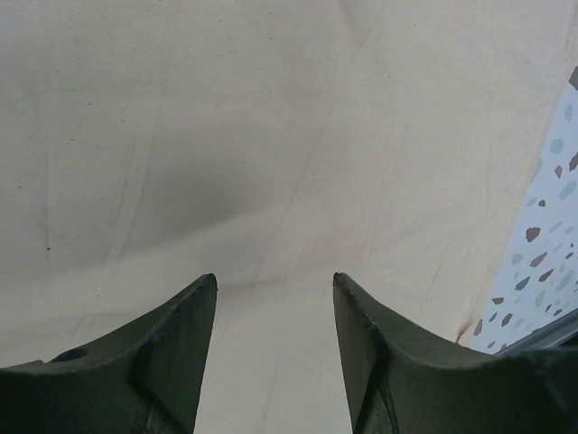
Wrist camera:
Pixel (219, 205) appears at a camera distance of 0.181 metres.
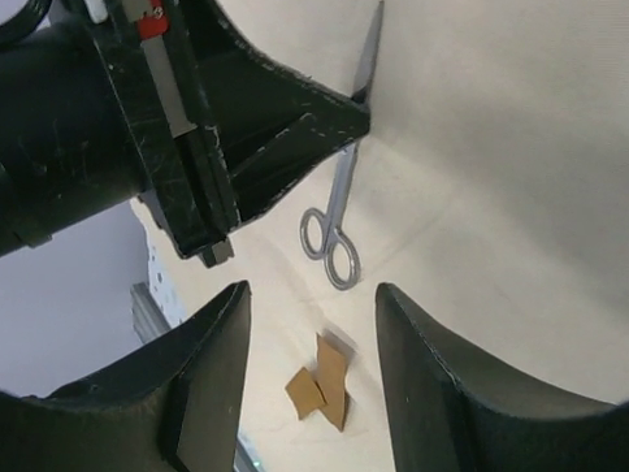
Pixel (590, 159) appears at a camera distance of 0.145 metres.
